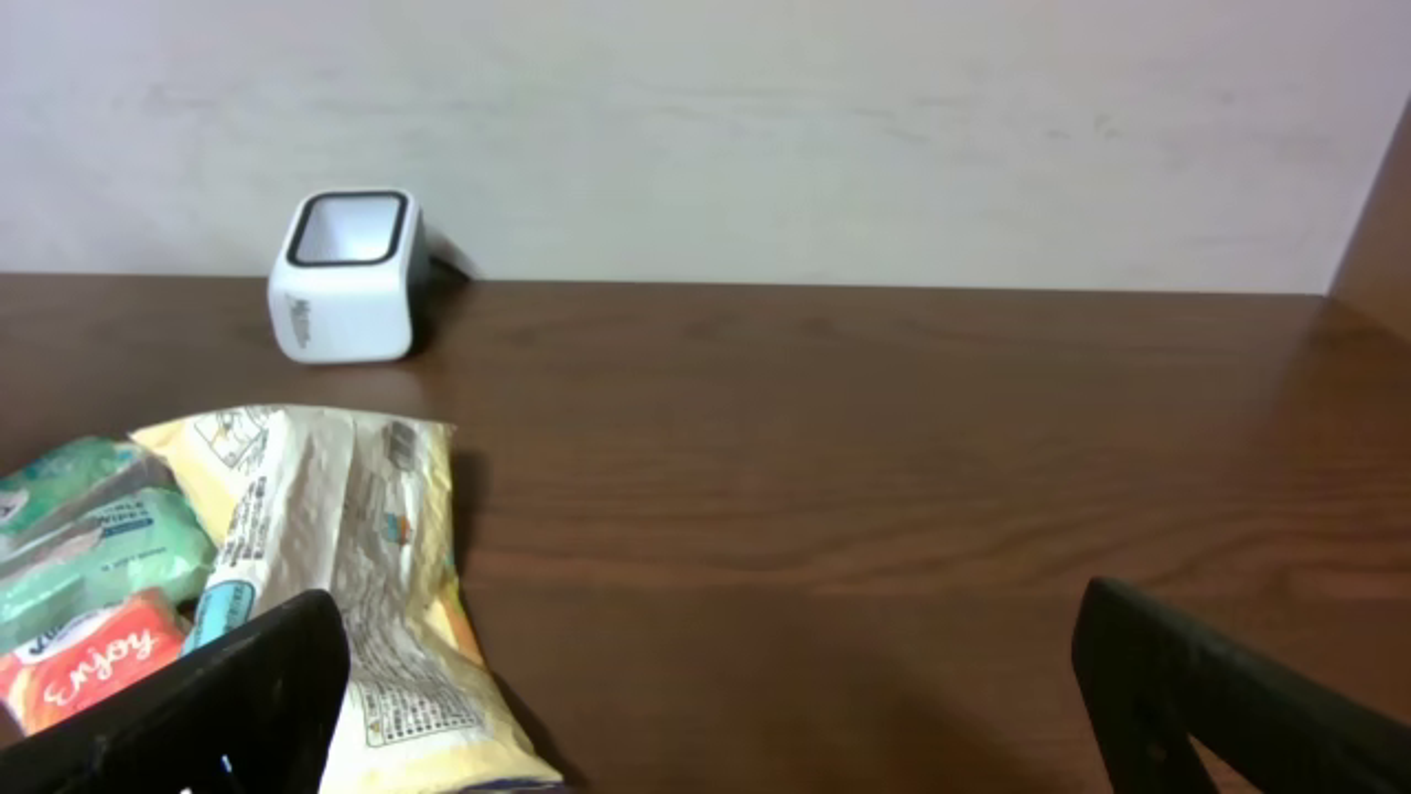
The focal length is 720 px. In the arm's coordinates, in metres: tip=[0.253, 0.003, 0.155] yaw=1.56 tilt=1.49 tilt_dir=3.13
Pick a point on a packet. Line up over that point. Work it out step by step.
Packet: at (331, 506)
Spot straight below the gripper: below the image
Error right in the image ~ -0.137 m
Error up in the image ~ 0.145 m
Image right, in the arm's axes = (cos(yaw), sin(yaw)) = (cos(1.56), sin(1.56)) = (0.011, 1.000)
Image up, in the arm's axes = (-sin(yaw), cos(yaw)) = (-1.000, 0.011)
Move = error right * image right + error up * image up = -0.137 * (0.011, 1.000) + 0.145 * (-1.000, 0.011) = (-0.147, -0.135) m
Target = tip + move = (0.253, 0.003) + (-0.147, -0.135) = (0.106, -0.132) m
Distance to move = sqrt((-0.147)**2 + (-0.135)**2) = 0.200 m
Lined up before the move (within 0.02 m)? 0.200 >= 0.02, so no
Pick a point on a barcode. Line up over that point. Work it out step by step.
Barcode: at (400, 433)
Spot straight below the gripper: below the image
Error right in the image ~ -0.136 m
Error up in the image ~ 0.209 m
Image right, in the arm's axes = (cos(yaw), sin(yaw)) = (cos(1.56), sin(1.56)) = (0.011, 1.000)
Image up, in the arm's axes = (-sin(yaw), cos(yaw)) = (-1.000, 0.011)
Move = error right * image right + error up * image up = -0.136 * (0.011, 1.000) + 0.209 * (-1.000, 0.011) = (-0.210, -0.134) m
Target = tip + move = (0.253, 0.003) + (-0.210, -0.134) = (0.043, -0.131) m
Distance to move = sqrt((-0.210)**2 + (-0.134)**2) = 0.249 m
Lined up before the move (within 0.02 m)? 0.249 >= 0.02, so no
